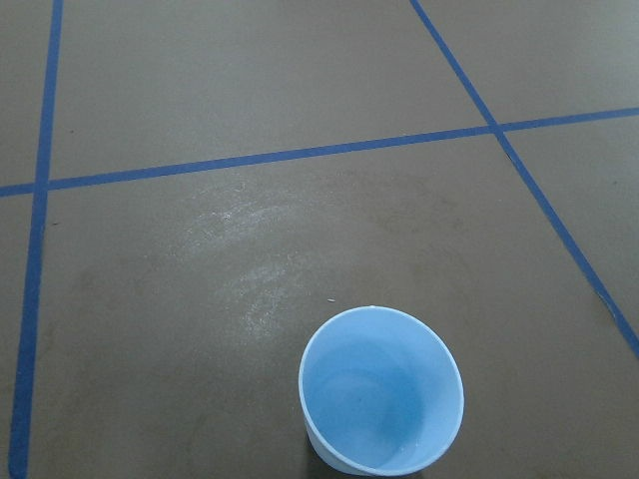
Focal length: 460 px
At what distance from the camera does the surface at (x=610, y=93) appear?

498 millimetres

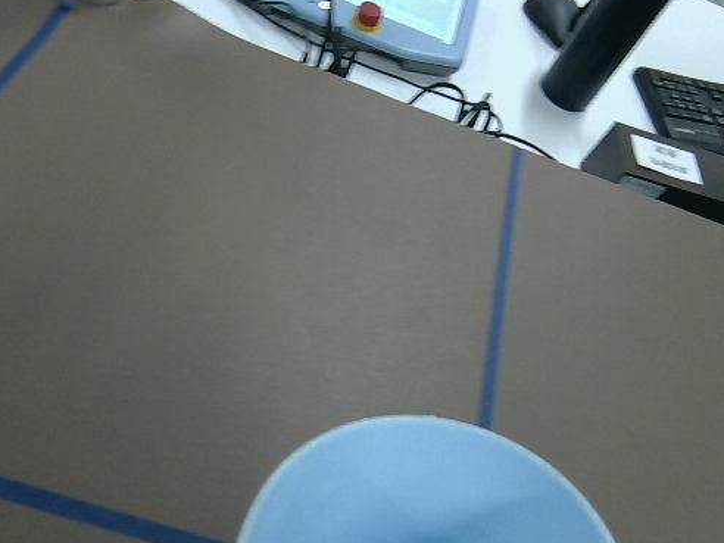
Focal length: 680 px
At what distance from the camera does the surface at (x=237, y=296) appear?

443 millimetres

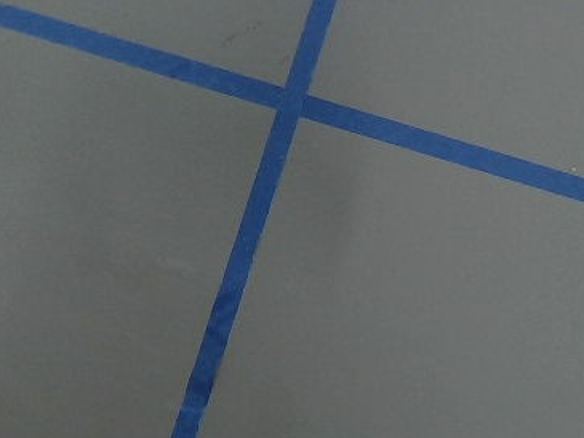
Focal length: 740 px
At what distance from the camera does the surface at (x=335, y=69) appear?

324 millimetres

